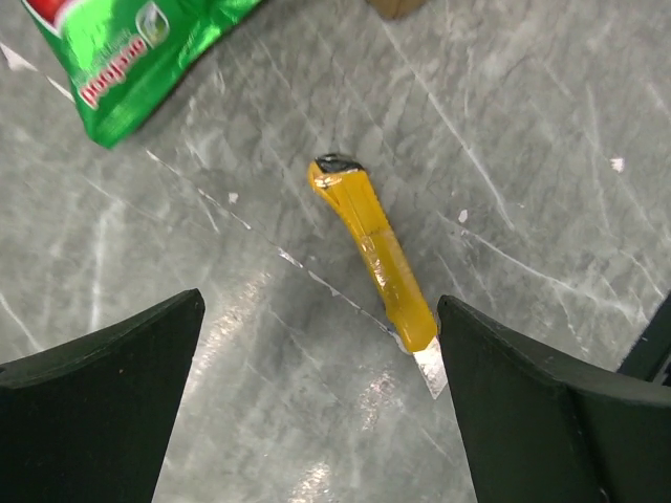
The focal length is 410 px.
Horizontally in the image, which side of the green chip bag at (x=124, y=51) is the gripper on?
right

If the green chip bag at (x=124, y=51) were picked up and set down at the yellow utility knife at (x=339, y=178), which way would it have moved across the image: left or right?
right

Moving the green chip bag at (x=124, y=51) toward the yellow utility knife at (x=339, y=178): up or down, as seen in the picture?
down

If the gripper travels 0.2m the way it's pointing, do its fingertips stop short of the point level with the yellow utility knife at (x=339, y=178)?
No.

